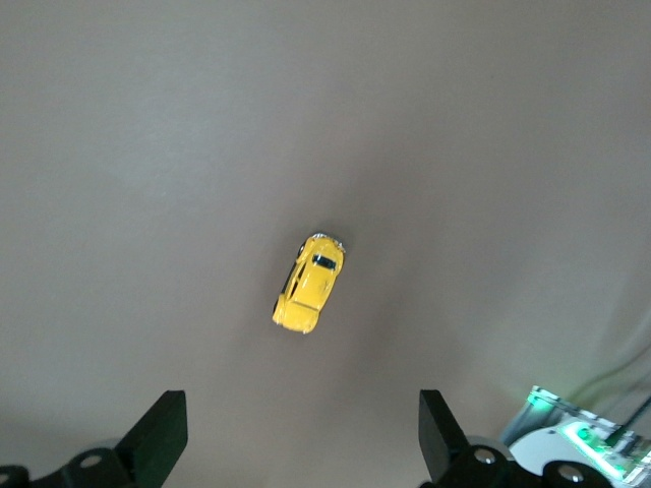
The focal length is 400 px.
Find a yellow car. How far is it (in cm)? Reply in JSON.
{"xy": [301, 300], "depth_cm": 39.9}
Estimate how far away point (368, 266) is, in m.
0.441
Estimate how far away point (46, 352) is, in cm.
39.6
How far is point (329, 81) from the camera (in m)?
0.387
